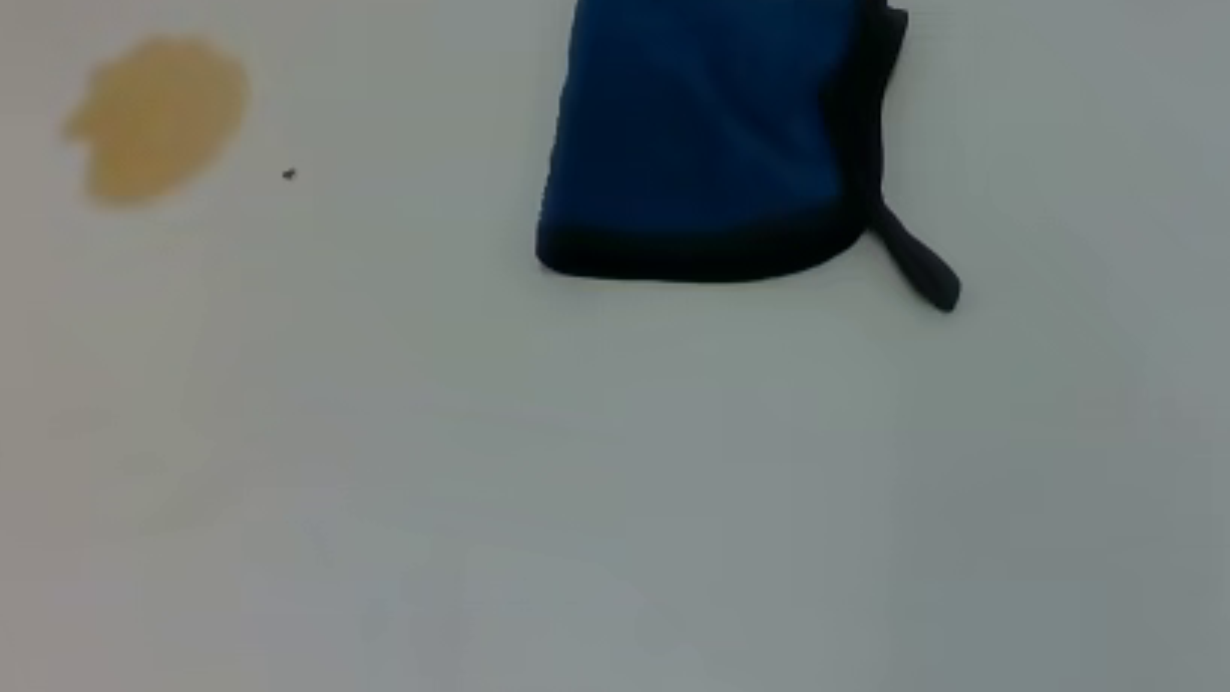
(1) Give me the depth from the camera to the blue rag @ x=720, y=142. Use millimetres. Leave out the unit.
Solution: 580
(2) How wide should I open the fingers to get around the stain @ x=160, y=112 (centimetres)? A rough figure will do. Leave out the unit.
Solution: 6
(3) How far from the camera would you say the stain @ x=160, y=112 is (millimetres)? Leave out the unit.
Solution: 601
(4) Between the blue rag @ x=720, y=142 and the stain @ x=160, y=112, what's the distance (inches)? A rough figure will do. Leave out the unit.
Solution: 7
